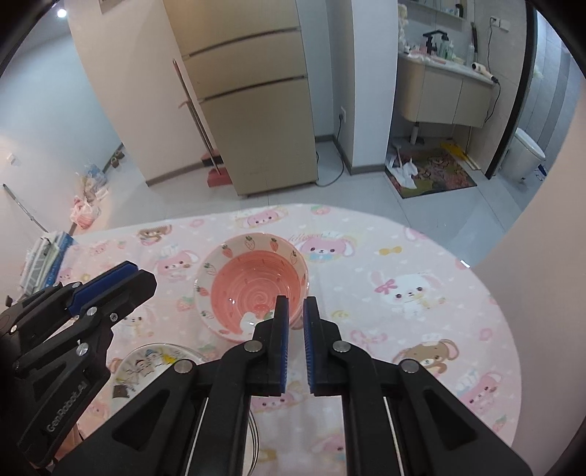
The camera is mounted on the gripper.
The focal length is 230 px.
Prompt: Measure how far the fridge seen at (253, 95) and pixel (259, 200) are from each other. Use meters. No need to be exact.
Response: About 0.67 m apart.

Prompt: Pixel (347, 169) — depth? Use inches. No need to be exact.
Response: It's 57 in away.

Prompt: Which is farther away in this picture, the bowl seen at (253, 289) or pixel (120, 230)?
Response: I'd go with pixel (120, 230).

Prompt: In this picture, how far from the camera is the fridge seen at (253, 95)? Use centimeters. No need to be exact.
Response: Depth: 85 cm.

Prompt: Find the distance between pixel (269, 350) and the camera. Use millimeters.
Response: The depth is 78 mm.

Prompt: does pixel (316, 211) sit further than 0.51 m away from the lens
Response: No.

